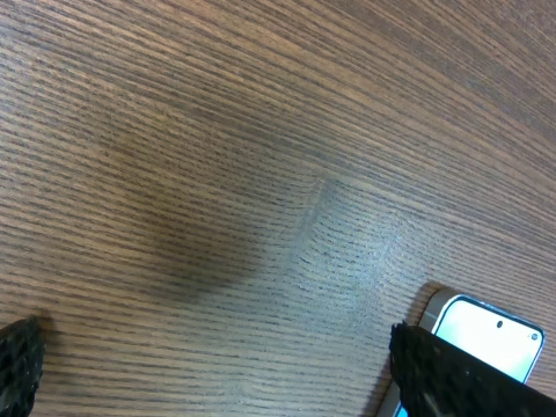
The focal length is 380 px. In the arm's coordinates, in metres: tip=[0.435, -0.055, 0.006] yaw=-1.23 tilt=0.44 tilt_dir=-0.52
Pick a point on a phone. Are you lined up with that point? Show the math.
Phone: at (483, 336)
Going straight down, the gripper lands at: (196, 308)
Error right in the picture ≈ 0.122 m
Error up in the picture ≈ -0.029 m
Picture right, in the arm's axes = (cos(yaw), sin(yaw)) = (cos(-1.23), sin(-1.23)) = (0.334, -0.942)
Picture up, in the arm's axes = (-sin(yaw), cos(yaw)) = (0.942, 0.334)
Move = error right × picture right + error up × picture up = 0.122 × (0.334, -0.942) + (-0.029) × (0.942, 0.334) = (0.013, -0.125) m
New position = tip + move = (0.435, -0.055) + (0.013, -0.125) = (0.448, -0.180) m
Length of the move = √(0.013² + (-0.125)²) = 0.126 m
Lined up (within 0.02 m)? 0.126 ≥ 0.02, so no
